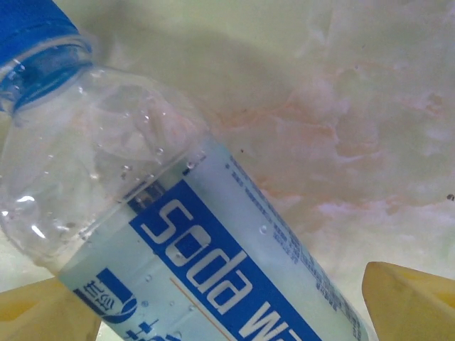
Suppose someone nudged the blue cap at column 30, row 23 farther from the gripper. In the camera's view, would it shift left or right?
Left
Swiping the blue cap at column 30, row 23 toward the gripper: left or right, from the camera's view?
Right
